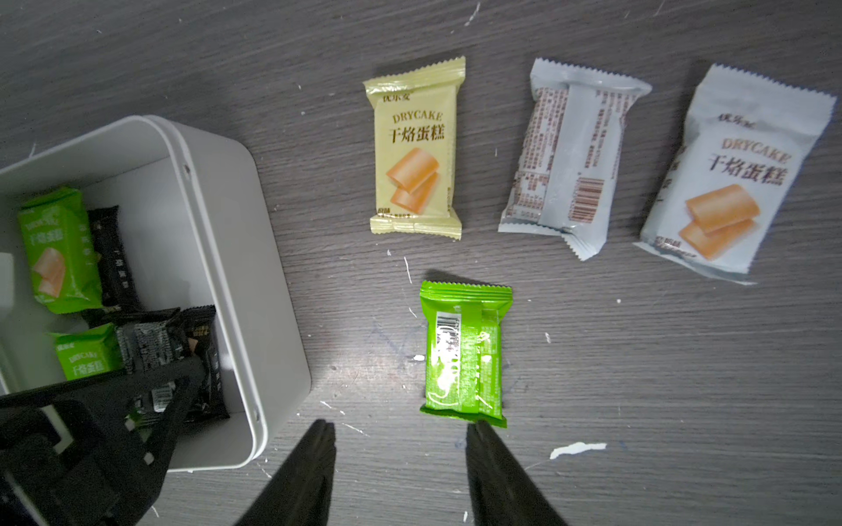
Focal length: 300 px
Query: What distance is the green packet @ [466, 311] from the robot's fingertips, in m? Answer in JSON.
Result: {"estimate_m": 0.091}
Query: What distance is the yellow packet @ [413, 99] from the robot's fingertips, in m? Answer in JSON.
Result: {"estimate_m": 0.149}
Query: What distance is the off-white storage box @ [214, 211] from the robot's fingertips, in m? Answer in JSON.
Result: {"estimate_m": 0.142}
